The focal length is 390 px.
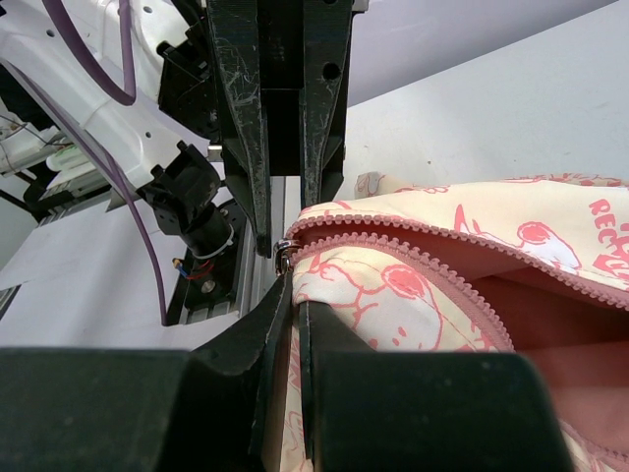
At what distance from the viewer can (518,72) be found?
0.574m

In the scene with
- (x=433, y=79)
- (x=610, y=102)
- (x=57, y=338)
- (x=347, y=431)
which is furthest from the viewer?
(x=433, y=79)

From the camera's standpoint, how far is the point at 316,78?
17.3 centimetres

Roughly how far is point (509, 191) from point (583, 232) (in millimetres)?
31

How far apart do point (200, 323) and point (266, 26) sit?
0.363 m

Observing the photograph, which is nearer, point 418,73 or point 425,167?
point 425,167

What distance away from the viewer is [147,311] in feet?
1.694

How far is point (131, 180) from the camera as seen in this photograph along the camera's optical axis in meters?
0.426

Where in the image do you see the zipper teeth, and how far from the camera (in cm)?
[442,231], 14.3 cm

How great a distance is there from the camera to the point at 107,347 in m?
0.495

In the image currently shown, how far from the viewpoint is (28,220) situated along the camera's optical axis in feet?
5.009

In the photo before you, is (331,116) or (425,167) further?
(425,167)

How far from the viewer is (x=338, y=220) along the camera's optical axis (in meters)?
0.144

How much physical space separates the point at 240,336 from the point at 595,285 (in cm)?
13.3

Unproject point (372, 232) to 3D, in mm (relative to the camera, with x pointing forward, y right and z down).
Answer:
(144, 22, -3)

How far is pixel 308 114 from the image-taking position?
170 millimetres

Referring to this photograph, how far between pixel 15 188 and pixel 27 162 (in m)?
0.428

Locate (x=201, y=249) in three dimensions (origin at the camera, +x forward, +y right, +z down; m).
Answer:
(0.506, -0.148, 0.010)
